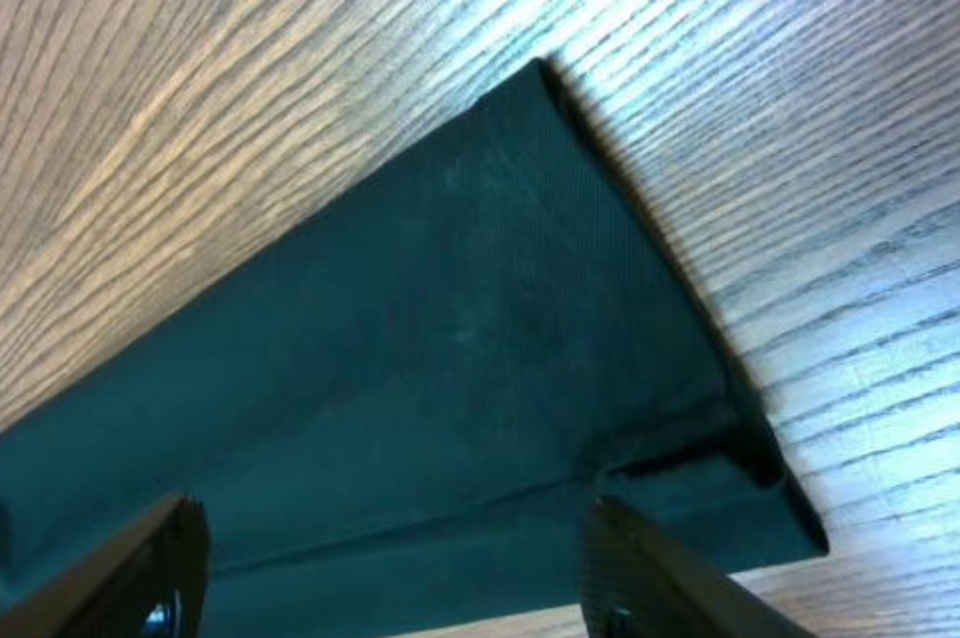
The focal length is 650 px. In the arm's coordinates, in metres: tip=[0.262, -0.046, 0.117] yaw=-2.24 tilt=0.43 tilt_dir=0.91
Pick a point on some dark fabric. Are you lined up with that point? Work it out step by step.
Dark fabric: pixel (450, 369)
Where the gripper would land: (554, 264)
Gap right in the picture ≈ -0.032 m
Gap up in the picture ≈ -0.047 m
Picture right, in the arm's axes = (cos(yaw), sin(yaw)) = (cos(-2.24), sin(-2.24)) = (-0.620, -0.784)
Picture up, in the arm's axes = (-sin(yaw), cos(yaw)) = (0.784, -0.620)
Move = gap right * picture right + gap up * picture up = -0.032 * (-0.620, -0.784) + (-0.047) * (0.784, -0.620) = (-0.017, 0.054) m
Goal = tip + move = (0.262, -0.046) + (-0.017, 0.054) = (0.245, 0.008) m
Length of the move = sqrt((-0.017)^2 + 0.054^2) = 0.057 m
Lined up (within 0.02 m)? 0.057 >= 0.02, so no
